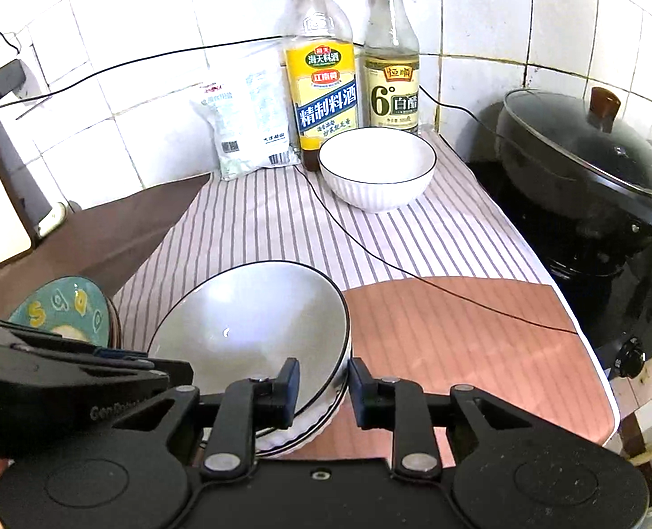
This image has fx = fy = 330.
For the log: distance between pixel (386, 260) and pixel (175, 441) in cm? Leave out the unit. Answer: 26.1
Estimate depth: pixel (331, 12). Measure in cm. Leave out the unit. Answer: 28.3
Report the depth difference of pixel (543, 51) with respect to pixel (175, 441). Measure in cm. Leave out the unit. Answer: 29.3
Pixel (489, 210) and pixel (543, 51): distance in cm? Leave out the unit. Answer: 32.0
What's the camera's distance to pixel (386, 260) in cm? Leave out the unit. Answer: 30.2
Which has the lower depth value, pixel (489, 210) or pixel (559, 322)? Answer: pixel (559, 322)
